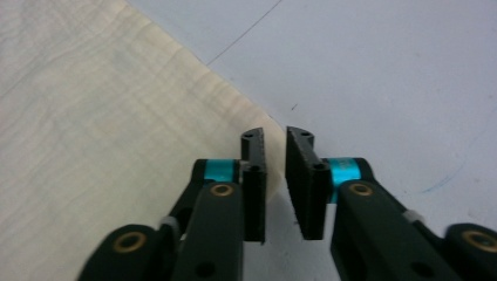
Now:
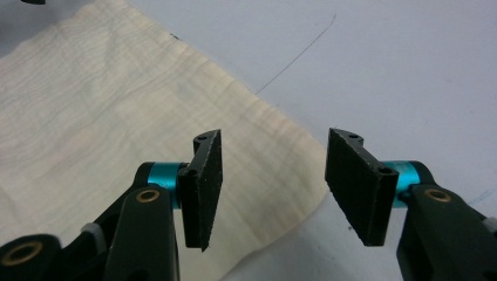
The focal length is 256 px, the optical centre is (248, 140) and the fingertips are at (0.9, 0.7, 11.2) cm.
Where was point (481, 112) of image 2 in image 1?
[448, 92]
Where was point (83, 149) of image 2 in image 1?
out of view
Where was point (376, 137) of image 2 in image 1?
[339, 117]
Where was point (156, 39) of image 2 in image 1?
out of view
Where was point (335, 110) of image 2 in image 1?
[295, 86]
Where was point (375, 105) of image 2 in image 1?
[339, 81]
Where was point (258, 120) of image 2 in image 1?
[208, 96]
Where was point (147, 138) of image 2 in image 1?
[73, 117]
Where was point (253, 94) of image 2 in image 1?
[204, 65]
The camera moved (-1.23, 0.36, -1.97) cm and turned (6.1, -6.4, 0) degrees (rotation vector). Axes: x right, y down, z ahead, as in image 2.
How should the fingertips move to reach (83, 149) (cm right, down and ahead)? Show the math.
Same point in image 1: out of view, so can't triangulate
Depth by eye ≈ 17.5 cm
Right of the camera = (x - centre x) · depth / focal length = (83 - 248) · 17.5 / 256 = -11.3 cm
Down from the camera = (y - centre y) · depth / focal length = (149 - 140) · 17.5 / 256 = 0.6 cm
Offset = (right, down, depth) - fingertips = (-11.3, 0.6, 17.5) - (0.9, 0.7, 11.2) = (-12.2, -0.1, 6.3) cm
Would closing now pinch that exact spot? no
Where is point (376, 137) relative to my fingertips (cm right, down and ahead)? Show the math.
Same point in image 1: (339, 117)
Lens distortion: small
Without the rotation = (339, 117) rotated by (-6.1, 6.4, 0) degrees = (372, 144)
Disparity in y = 144 - 137 = 7 px, too small to triangulate
Depth by eye ≈ 14.1 cm
Right of the camera = (x - centre x) · depth / focal length = (376 - 248) · 14.1 / 256 = 7.0 cm
Down from the camera = (y - centre y) · depth / focal length = (137 - 140) · 14.1 / 256 = -0.2 cm
Offset = (right, down, depth) - fingertips = (7.0, -0.2, 14.1) - (0.9, 0.7, 11.2) = (6.1, -0.9, 2.9) cm
Would closing now pinch that exact spot? no
